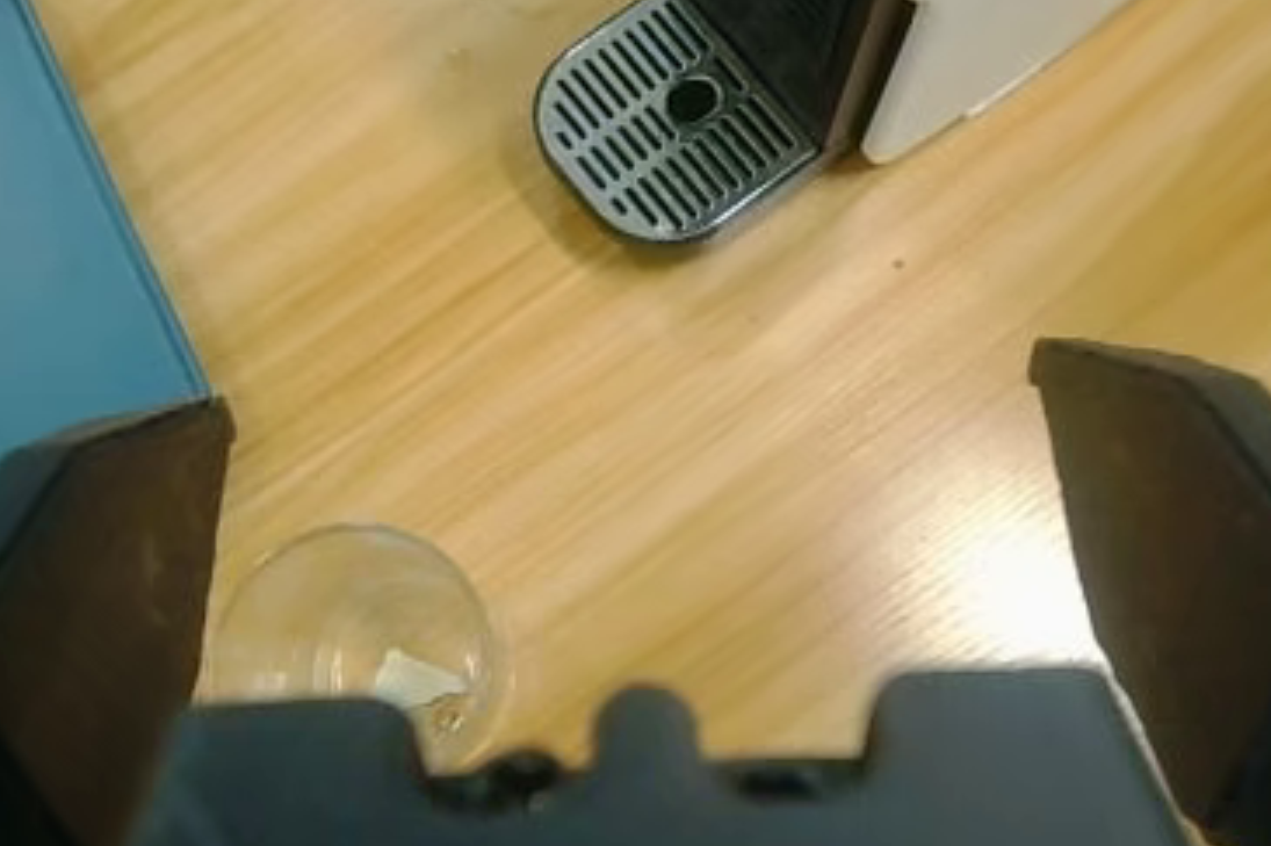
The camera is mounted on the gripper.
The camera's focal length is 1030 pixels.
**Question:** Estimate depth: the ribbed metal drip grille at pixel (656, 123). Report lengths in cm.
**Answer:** Looks like 35.3 cm.

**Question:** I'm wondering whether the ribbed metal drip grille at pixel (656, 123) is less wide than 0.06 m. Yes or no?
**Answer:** no

